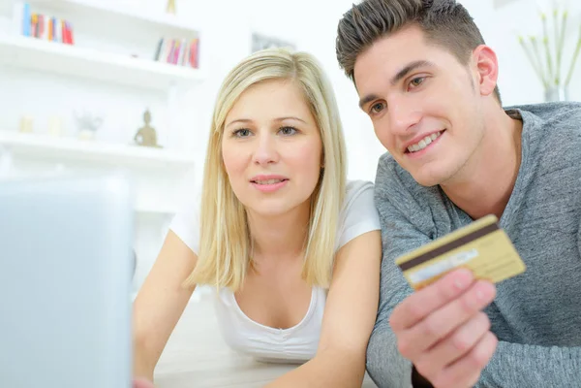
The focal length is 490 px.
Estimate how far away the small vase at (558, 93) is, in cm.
299.2
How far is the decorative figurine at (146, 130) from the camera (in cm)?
325.0
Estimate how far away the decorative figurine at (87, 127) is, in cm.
307.6
